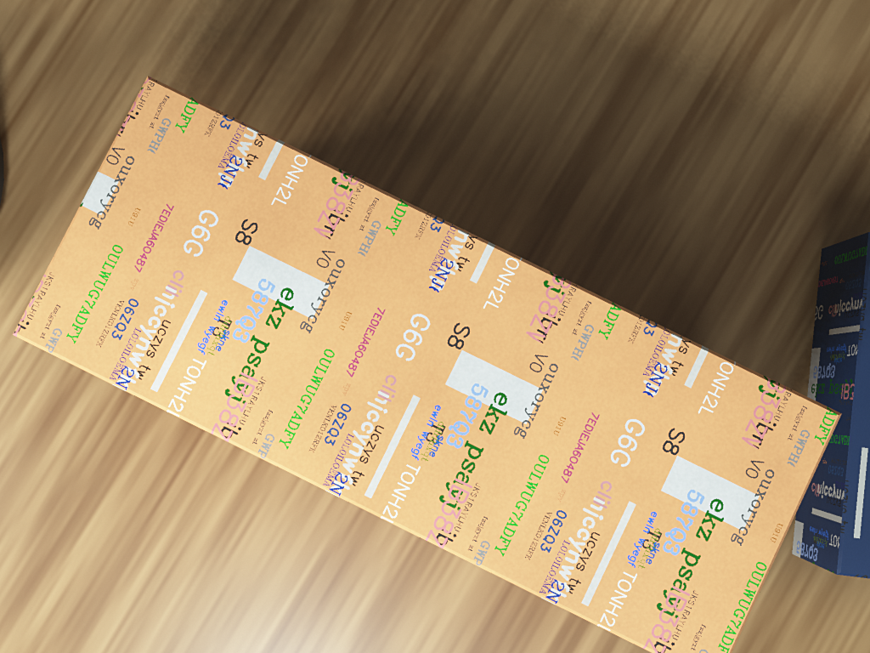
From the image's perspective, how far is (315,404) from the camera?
0.207 meters

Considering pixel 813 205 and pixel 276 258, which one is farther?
pixel 813 205

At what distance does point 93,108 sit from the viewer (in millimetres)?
310

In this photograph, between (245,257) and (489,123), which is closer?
(245,257)

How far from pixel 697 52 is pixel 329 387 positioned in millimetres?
187

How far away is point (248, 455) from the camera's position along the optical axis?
303mm

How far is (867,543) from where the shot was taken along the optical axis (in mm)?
267

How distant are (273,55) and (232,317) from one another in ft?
0.449

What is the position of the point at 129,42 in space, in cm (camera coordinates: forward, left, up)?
(31.2, 10.3, 9.5)

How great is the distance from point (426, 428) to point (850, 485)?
0.139m

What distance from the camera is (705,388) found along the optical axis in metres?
0.207

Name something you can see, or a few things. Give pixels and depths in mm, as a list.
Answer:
- box (429, 377): 207 mm

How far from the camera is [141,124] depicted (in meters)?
0.211

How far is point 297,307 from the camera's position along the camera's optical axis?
0.208 m

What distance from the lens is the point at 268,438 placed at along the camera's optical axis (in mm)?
206

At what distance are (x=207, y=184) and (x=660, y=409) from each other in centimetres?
11.4

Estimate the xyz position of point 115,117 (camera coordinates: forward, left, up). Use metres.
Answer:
(0.310, 0.107, 0.070)
